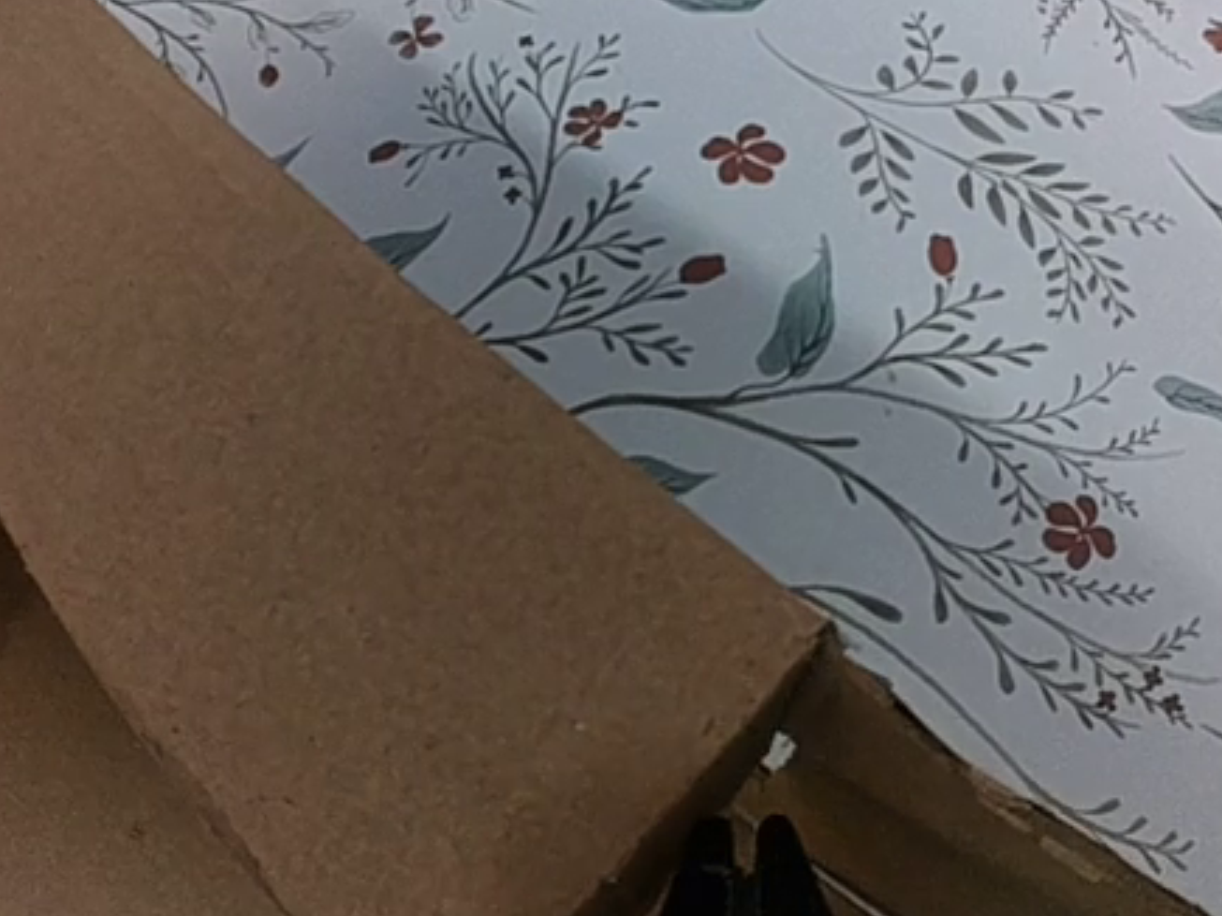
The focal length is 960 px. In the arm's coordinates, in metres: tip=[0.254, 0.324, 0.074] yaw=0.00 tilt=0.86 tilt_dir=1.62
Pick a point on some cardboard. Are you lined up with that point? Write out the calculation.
Cardboard: at (321, 701)
Where the gripper would land if lowered vertically: (739, 853)
Offset right in the image ~ -0.032 m
Offset up in the image ~ 0.014 m
Image right, in the arm's axes = (cos(yaw), sin(yaw)) = (cos(0.00), sin(0.00)) = (1.000, 0.000)
Image up, in the arm's axes = (-sin(yaw), cos(yaw)) = (0.000, 1.000)
Move = offset right * image right + offset up * image up = -0.032 * (1.000, 0.000) + 0.014 * (0.000, 1.000) = (-0.032, 0.014) m
Goal = tip + move = (0.254, 0.324) + (-0.032, 0.014) = (0.222, 0.338) m
Distance to move = sqrt((-0.032)**2 + 0.014**2) = 0.035 m
Lined up (within 0.02 m)? 0.035 >= 0.02, so no
